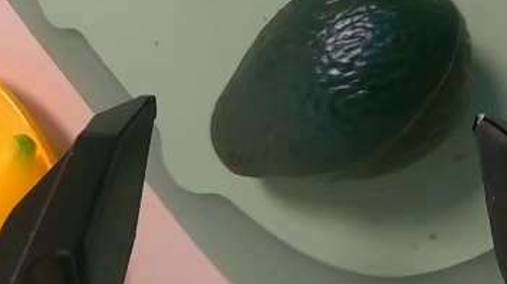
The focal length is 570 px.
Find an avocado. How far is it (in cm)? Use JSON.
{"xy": [345, 75], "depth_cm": 13.6}
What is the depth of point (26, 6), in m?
0.271
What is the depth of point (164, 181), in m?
0.239
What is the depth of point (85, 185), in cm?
9.3
